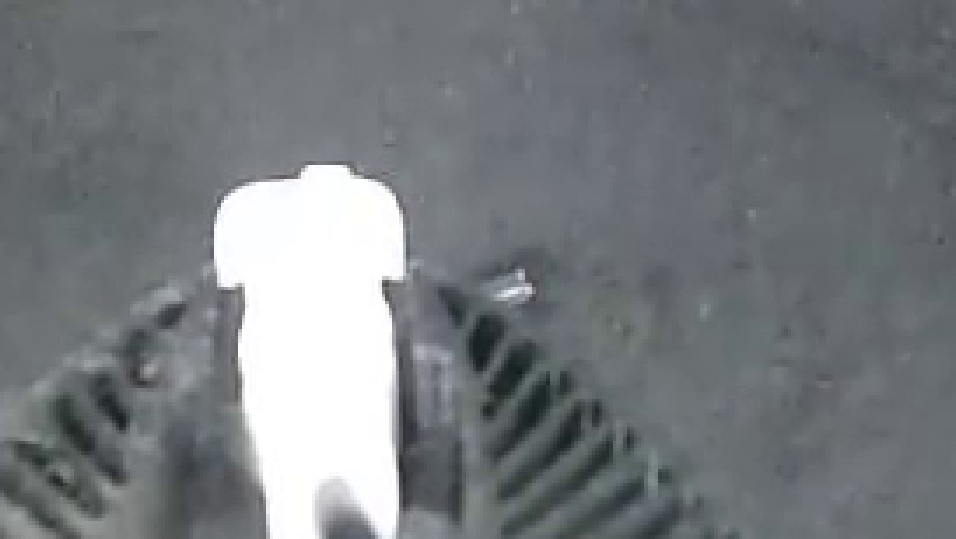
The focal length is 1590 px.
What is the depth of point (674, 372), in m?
0.209
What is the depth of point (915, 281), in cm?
21.3
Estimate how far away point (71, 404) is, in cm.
10.9
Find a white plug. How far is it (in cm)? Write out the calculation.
Pixel: (306, 246)
Endpoints: (243, 381), (397, 381)
Span in the image = 397 - 243 = 154 px
Real span ≈ 1.2 cm
Depth = focal length × real span / span in the image = 1590 × 1.2 / 154 = 12.4 cm
